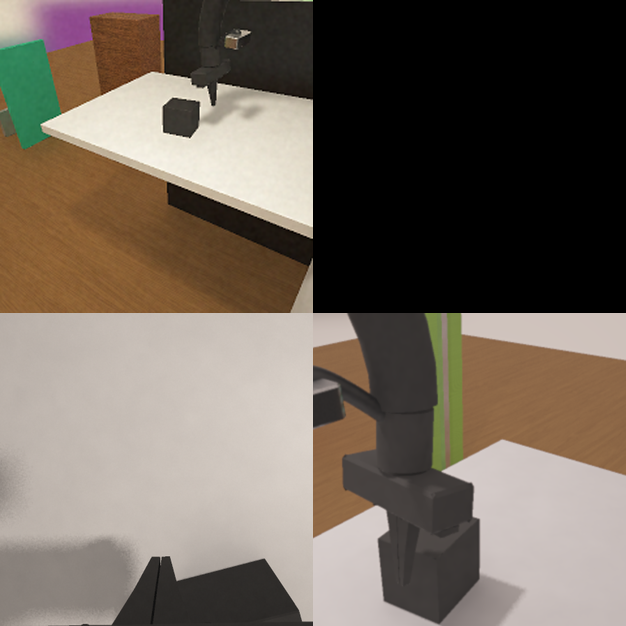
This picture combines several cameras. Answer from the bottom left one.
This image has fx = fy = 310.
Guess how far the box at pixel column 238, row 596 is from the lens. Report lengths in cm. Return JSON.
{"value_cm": 18.5}

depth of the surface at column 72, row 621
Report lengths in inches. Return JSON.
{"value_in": 9.8}

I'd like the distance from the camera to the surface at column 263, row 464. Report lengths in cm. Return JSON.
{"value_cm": 22.6}

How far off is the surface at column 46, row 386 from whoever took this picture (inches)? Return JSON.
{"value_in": 9.5}

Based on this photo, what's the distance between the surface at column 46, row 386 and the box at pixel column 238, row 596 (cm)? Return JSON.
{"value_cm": 19.9}

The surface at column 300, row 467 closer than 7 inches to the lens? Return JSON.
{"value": false}

